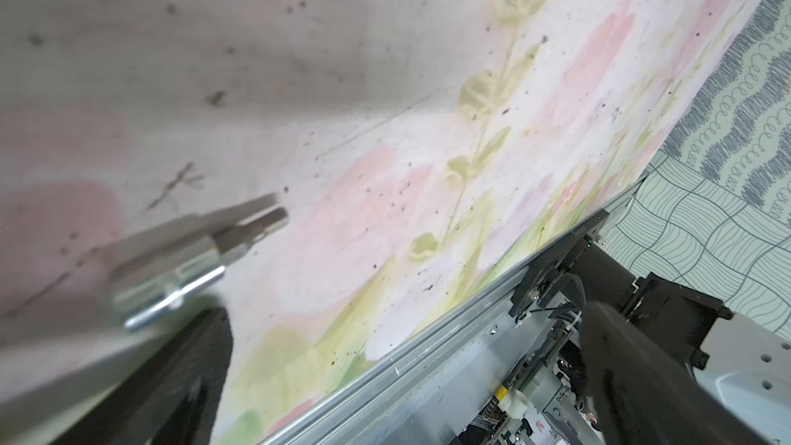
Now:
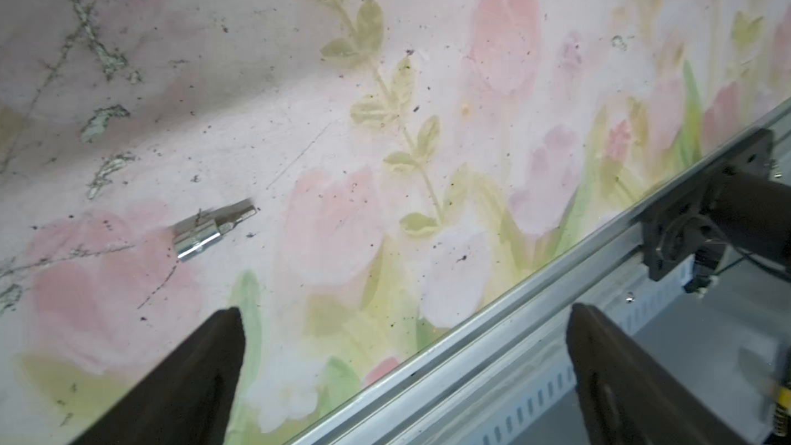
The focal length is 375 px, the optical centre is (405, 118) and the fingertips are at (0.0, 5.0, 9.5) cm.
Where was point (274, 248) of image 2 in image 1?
[271, 255]
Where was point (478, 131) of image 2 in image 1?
[519, 157]
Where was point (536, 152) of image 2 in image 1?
[529, 193]
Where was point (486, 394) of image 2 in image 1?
[360, 428]
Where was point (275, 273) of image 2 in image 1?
[252, 292]
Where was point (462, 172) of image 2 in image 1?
[484, 197]
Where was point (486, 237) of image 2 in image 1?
[456, 267]
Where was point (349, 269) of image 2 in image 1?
[334, 295]
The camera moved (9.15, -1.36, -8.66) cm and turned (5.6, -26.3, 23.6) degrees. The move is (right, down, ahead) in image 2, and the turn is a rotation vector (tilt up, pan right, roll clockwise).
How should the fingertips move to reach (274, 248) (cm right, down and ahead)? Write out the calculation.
Match in image 1: (271, 255)
Lens distortion: small
Corrected for the turn = (271, 255) rotated by (-5.6, 26.3, -23.6) degrees = (517, 303)
Disparity in x = 517 − 274 = 243 px
Pixels from centre = 517 − 405 = 112 px
Depth = (focal length × move right − pixels from centre × move ahead) ÷ disparity = (375 × 9.15 − 112 × (-8.66)) ÷ 243 = (3431.25 − (-969.92)) ÷ 243 = 4401.17 ÷ 243 = 18.1 cm
Right of the camera ≈ -6.3 cm
Down from the camera ≈ 5.9 cm
From the fingertips = (right, down, depth) − fingertips = (-6.3, 5.9, 18.1) − (0.0, 5.0, 9.5) = (-6.3, 0.9, 8.6) cm
Is that point where the fingertips would close? no
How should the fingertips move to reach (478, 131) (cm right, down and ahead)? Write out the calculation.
Match in image 1: (519, 157)
Lens distortion: small
Corrected for the turn = (519, 157) rotated by (-5.6, 26.3, -23.6) degrees = (773, 104)
Disparity in x = 773 − 478 = 295 px
Pixels from centre = 773 − 405 = 368 px
Depth = (focal length × move right − pixels from centre × move ahead) ÷ disparity = (375 × 9.15 − 368 × (-8.66)) ÷ 295 = (3431.25 − (-3186.88)) ÷ 295 = 6618.13 ÷ 295 = 22.4 cm
Right of the camera = (x − centre x) × depth ÷ focal length = (478 − 405) × 22.4 ÷ 375 = 4.4 cm
Down from the camera = (y − centre y) × depth ÷ focal length = (131 − 118) × 22.4 ÷ 375 = 0.8 cm
From the fingertips = (right, down, depth) − fingertips = (4.4, 0.8, 22.4) − (0.0, 5.0, 9.5) = (4.4, -4.2, 12.9) cm
Is that point where the fingertips would close? no
